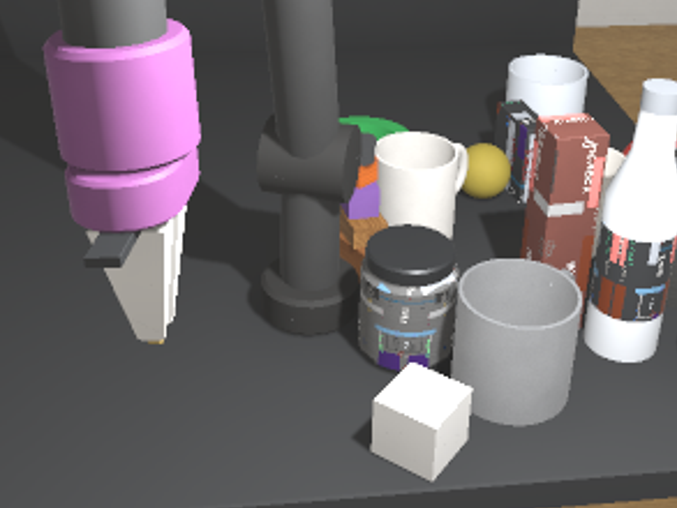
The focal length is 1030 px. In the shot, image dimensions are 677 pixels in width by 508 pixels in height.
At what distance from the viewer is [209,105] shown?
4.100ft

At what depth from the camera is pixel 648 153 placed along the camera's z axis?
0.761m

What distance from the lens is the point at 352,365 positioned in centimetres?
83.8

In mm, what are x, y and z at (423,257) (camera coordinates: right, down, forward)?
(66, 2, 794)

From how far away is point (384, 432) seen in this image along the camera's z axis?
0.738 meters

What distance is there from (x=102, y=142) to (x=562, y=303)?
44.4cm

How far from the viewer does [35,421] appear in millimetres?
780

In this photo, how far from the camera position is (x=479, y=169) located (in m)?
1.031

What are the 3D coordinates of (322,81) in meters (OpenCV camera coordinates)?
(-0.012, -0.125, 0.742)

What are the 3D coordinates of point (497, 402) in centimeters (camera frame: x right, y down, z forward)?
(11.8, 10.9, 77.5)

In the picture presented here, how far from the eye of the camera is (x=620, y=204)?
2.562 feet

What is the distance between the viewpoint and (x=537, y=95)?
1068 millimetres

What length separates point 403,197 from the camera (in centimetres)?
94.6
